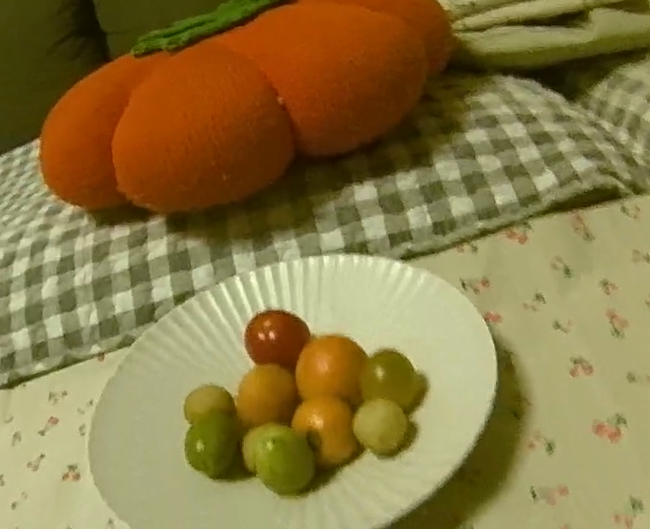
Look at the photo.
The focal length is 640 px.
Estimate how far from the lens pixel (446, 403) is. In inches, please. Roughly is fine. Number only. 12
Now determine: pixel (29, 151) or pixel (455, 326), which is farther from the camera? pixel (29, 151)
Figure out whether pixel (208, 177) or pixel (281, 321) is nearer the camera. pixel (281, 321)
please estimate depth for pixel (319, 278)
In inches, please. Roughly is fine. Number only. 16
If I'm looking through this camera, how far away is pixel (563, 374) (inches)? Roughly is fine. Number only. 13
